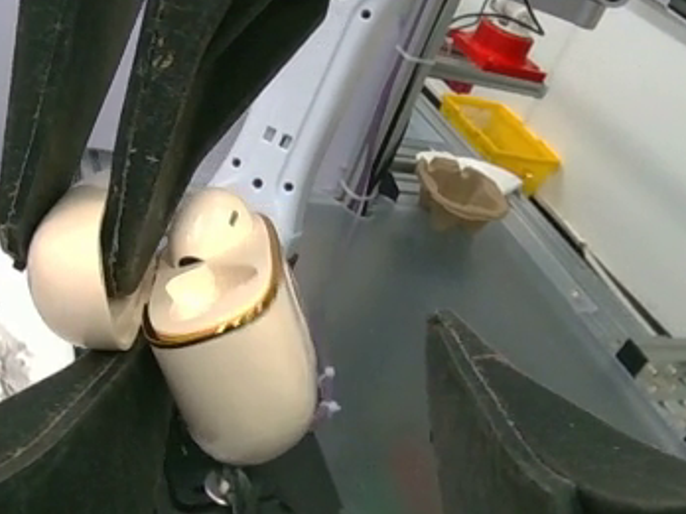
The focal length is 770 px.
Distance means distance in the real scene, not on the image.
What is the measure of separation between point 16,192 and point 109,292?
0.021 meters

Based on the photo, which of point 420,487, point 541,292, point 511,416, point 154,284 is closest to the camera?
point 511,416

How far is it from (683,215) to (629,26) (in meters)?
0.702

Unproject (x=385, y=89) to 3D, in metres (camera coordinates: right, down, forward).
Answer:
(0.043, -0.172, 0.789)

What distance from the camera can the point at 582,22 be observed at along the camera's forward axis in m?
0.787

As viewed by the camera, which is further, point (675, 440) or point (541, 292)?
point (541, 292)

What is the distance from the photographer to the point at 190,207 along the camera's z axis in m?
0.131

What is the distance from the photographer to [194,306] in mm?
119

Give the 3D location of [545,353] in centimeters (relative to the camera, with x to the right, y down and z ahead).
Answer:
(19.7, 9.4, 76.2)

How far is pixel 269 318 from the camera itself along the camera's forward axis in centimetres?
11.8

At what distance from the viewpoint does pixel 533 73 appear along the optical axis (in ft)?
4.727

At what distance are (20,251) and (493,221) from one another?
871 millimetres

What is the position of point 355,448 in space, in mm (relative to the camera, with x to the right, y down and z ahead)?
(9, 140, 574)

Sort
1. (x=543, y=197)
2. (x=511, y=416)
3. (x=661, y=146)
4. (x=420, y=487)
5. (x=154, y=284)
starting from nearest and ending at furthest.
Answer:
(x=511, y=416) < (x=154, y=284) < (x=420, y=487) < (x=661, y=146) < (x=543, y=197)

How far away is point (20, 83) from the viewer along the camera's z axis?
111 millimetres

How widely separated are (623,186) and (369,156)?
2.046m

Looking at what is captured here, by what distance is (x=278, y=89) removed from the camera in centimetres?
44.4

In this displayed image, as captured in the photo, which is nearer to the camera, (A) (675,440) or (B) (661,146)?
(A) (675,440)

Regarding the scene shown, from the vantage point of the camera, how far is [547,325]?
31.68 inches

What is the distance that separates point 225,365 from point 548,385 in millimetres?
653

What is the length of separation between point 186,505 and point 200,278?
39.7 centimetres

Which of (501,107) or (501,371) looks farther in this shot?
(501,107)

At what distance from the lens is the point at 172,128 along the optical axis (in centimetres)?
11.3
